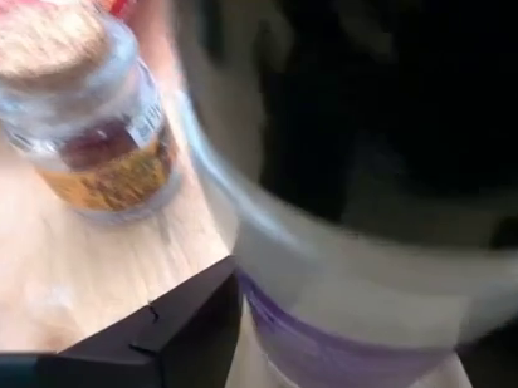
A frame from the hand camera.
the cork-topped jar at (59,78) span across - 3.9 cm
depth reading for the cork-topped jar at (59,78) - 9.2 cm
